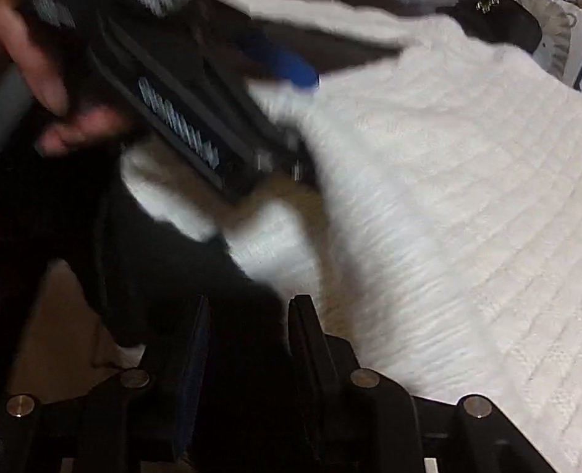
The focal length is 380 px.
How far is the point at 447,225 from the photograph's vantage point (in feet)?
0.657

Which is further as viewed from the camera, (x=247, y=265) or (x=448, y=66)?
(x=448, y=66)

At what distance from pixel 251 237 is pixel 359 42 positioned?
0.296 m

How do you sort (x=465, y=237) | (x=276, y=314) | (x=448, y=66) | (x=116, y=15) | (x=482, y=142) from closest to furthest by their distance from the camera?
1. (x=116, y=15)
2. (x=276, y=314)
3. (x=465, y=237)
4. (x=482, y=142)
5. (x=448, y=66)

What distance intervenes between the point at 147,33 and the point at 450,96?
0.884ft

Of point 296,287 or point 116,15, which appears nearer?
point 116,15

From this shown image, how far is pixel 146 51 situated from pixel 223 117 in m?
0.035

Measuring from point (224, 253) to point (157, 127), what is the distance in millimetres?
72

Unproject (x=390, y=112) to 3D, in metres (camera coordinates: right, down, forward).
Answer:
(0.075, -0.090, 0.265)

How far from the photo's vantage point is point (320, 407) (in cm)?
7.8

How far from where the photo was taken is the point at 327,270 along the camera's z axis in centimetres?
16.6

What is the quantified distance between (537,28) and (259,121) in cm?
83.5

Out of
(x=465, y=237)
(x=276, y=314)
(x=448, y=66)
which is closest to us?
(x=276, y=314)

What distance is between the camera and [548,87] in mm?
357

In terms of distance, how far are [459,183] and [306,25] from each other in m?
0.276

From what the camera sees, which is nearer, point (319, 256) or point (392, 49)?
point (319, 256)

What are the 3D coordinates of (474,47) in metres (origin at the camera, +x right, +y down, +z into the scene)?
(0.235, -0.225, 0.392)

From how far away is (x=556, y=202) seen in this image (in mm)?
228

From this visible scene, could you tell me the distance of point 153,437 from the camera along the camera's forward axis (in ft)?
0.213

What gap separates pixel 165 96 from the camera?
11.2 cm

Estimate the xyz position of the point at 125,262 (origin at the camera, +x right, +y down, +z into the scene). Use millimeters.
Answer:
(-76, 13, 164)

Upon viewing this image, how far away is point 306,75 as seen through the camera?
0.741 ft

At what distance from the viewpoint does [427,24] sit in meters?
0.402
